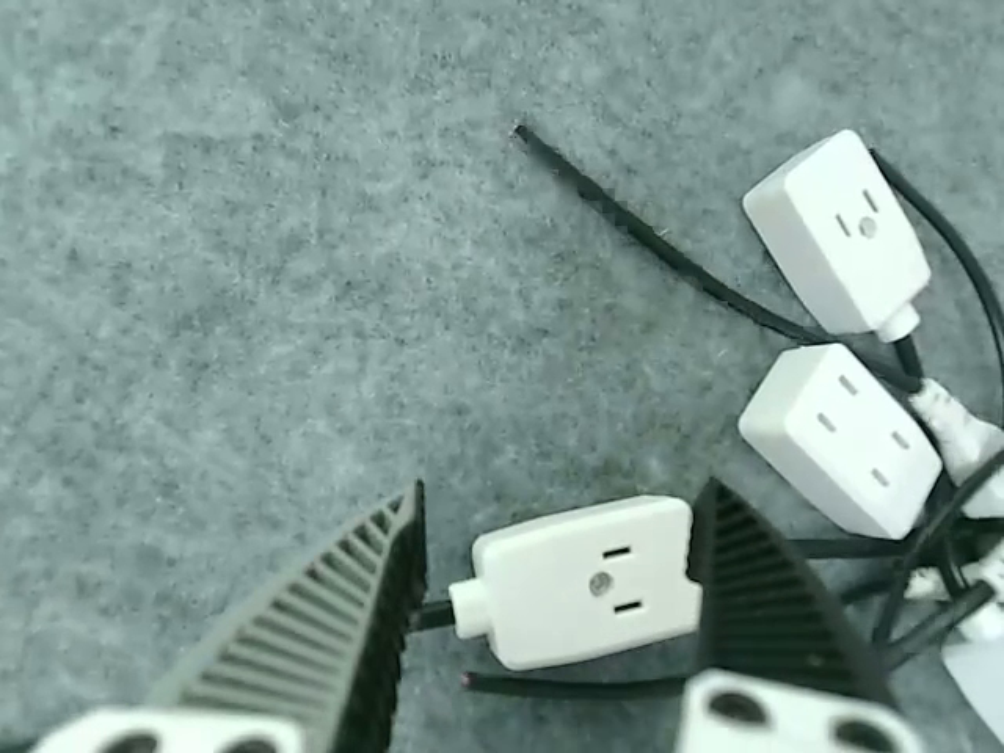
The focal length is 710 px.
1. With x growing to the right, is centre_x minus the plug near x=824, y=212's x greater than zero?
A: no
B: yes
A
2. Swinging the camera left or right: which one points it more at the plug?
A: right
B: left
A
